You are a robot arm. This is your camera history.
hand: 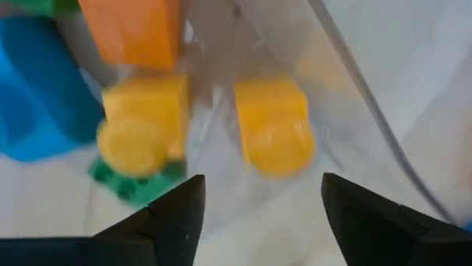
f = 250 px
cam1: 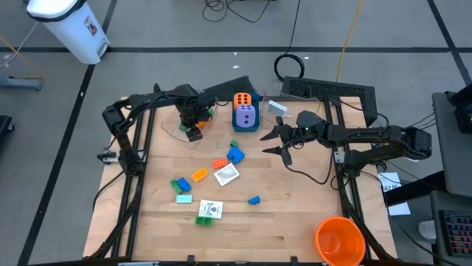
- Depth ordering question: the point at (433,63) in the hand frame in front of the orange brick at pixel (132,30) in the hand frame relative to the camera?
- no
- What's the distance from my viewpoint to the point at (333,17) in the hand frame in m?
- about 0.130m
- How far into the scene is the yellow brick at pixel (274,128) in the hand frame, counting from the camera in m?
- about 0.098m
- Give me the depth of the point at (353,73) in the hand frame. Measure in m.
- about 0.146m
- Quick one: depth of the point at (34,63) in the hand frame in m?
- about 0.105m
